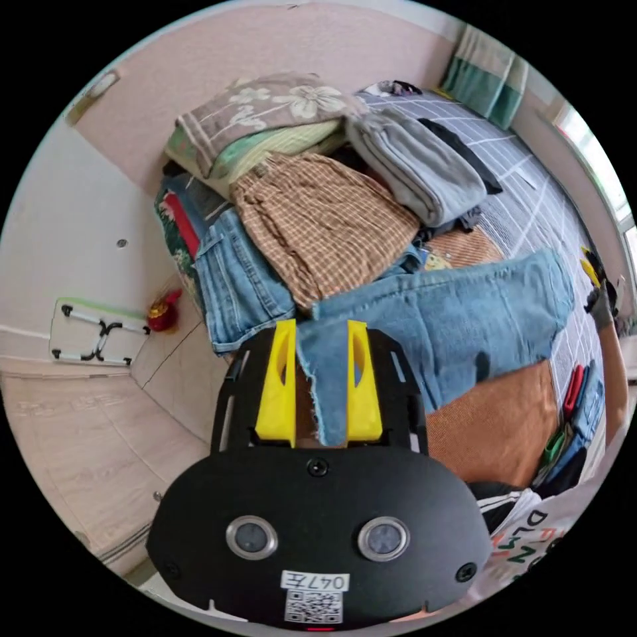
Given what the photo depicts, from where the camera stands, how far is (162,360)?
1564mm

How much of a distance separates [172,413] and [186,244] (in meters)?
1.841

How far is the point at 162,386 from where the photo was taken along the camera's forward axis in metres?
1.525

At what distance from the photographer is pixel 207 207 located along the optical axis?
0.639m

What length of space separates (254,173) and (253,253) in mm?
328

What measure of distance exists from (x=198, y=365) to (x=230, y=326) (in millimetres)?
1522

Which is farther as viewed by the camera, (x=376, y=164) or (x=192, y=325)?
(x=192, y=325)

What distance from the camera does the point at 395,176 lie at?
19.35 inches

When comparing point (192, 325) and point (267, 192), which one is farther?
point (192, 325)

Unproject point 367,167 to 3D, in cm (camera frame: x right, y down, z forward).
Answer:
(18.5, -61.5, 56.6)

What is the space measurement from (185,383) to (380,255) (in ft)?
6.616

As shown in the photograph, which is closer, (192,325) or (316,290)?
(316,290)

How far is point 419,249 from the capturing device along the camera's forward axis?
1.930 feet

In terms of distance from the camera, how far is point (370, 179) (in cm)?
51.4

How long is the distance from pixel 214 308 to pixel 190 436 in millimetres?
1867

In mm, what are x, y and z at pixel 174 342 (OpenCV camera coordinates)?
(-1536, 194, 1587)

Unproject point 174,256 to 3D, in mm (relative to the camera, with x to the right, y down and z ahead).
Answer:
(-696, -321, 691)

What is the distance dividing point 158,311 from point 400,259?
1.994 meters

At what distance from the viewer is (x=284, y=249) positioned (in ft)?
1.615

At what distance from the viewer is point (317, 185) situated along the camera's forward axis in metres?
0.526

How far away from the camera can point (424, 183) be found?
0.435 meters
